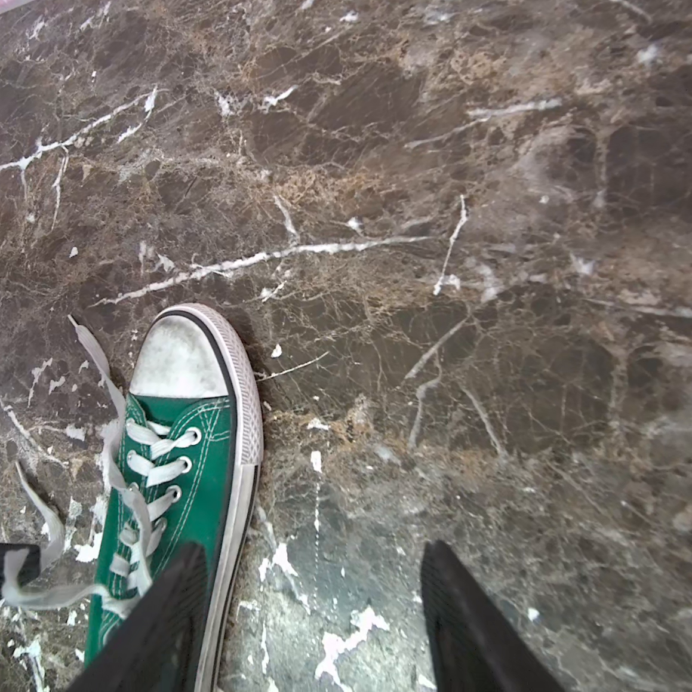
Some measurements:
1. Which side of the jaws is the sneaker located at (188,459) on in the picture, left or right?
left
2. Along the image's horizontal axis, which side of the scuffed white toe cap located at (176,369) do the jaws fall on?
right
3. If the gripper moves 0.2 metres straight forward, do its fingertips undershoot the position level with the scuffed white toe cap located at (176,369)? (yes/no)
no
